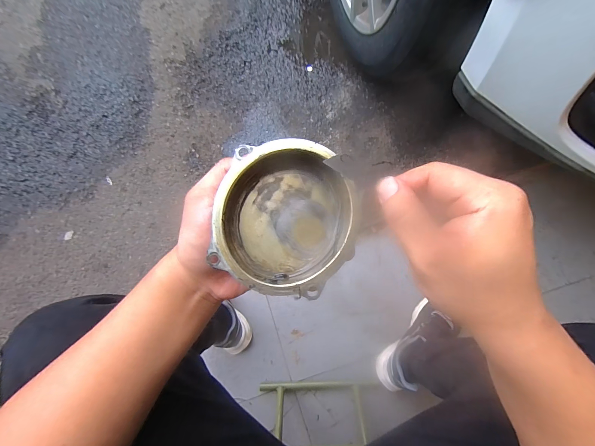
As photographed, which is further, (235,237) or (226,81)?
(226,81)

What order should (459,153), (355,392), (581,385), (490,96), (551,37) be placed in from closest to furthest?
1. (581,385)
2. (551,37)
3. (490,96)
4. (355,392)
5. (459,153)

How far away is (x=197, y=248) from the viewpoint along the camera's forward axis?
193mm

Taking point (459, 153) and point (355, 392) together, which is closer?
point (355, 392)

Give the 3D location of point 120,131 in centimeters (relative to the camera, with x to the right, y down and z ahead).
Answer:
(-58.5, -30.3, 89.2)

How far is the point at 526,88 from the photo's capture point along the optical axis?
0.407 metres

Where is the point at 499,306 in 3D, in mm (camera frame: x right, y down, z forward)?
(110, 46, 148)

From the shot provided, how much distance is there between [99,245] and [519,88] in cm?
108.5

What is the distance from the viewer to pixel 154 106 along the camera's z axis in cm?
89.5

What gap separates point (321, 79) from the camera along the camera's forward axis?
89.4cm

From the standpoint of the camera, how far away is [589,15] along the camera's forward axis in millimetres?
292

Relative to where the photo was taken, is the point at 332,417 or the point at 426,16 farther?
the point at 332,417

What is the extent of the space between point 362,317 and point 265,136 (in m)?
0.620

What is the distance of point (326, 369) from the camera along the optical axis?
0.703 metres

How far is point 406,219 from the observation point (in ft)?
0.548

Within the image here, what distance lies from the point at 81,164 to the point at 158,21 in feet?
1.849

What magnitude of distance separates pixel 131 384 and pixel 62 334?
11.9 cm

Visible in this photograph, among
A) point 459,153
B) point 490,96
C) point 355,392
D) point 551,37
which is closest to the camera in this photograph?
point 551,37

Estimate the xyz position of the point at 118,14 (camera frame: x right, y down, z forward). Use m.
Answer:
(-0.634, -0.740, 0.957)

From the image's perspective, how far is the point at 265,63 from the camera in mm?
912

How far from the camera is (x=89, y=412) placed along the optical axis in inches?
7.47

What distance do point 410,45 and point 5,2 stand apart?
142.7 cm

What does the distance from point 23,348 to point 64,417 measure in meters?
0.119
